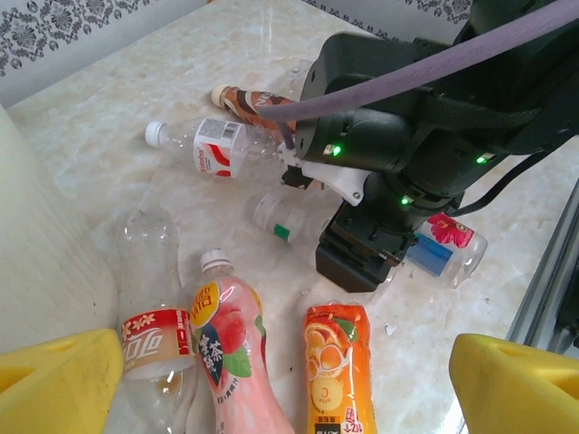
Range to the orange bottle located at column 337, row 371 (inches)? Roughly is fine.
~12 in.

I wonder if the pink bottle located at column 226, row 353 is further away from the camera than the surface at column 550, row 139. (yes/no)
Yes.

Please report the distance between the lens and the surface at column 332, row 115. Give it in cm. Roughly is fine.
~18 cm.

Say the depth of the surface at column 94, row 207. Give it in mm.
~435 mm.

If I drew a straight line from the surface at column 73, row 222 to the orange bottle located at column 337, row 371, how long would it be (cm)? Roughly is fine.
~25 cm.

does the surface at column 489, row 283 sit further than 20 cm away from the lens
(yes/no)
Yes.

